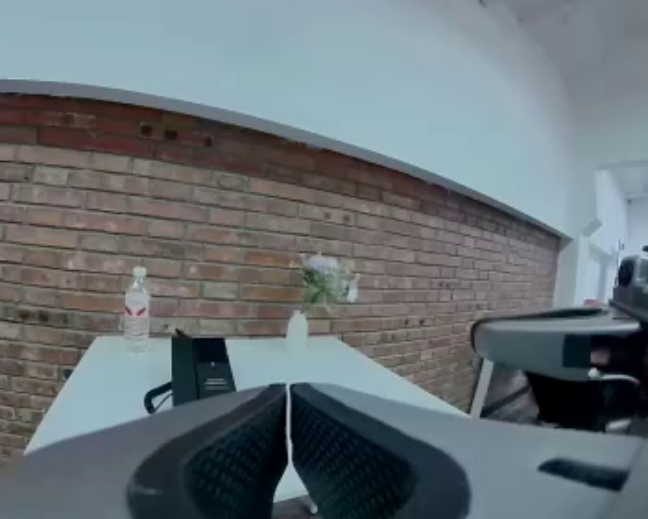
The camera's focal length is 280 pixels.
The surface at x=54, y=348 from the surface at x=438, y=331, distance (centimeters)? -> 160.6 cm.
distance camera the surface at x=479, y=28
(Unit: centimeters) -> 132.5 cm.
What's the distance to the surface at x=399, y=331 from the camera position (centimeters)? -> 125.6 cm.
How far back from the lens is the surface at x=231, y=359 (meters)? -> 0.730 m.
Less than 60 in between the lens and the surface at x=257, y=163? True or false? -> True.
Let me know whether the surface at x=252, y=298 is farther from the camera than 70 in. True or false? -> False.
